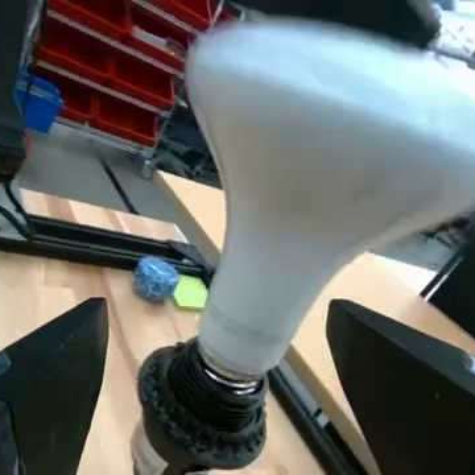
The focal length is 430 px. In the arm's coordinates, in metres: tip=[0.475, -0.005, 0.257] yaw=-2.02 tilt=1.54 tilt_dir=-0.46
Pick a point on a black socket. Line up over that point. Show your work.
Black socket: pixel (194, 395)
Going straight down, the gripper lands at: (217, 311)
Error right in the picture ≈ 0.010 m (measured parallel to the ground, though from here the point appears left of the landing spot)
Error up in the picture ≈ 0.013 m (measured parallel to the ground, though from here the point appears below the landing spot)
Picture right, in the arm's axes = (cos(yaw), sin(yaw)) = (cos(-2.02), sin(-2.02)) = (-0.434, -0.901)
Picture up, in the arm's axes = (-sin(yaw), cos(yaw)) = (0.901, -0.434)
Move = error right * picture right + error up * picture up = 0.010 * (-0.434, -0.901) + 0.013 * (0.901, -0.434) = (0.007, -0.015) m
Target = tip + move = (0.475, -0.005) + (0.007, -0.015) = (0.482, -0.020) m
Length of the move = sqrt(0.007^2 + (-0.015)^2) = 0.017 m
Lined up before the move (within 0.02 m)? 0.017 < 0.02, so yes
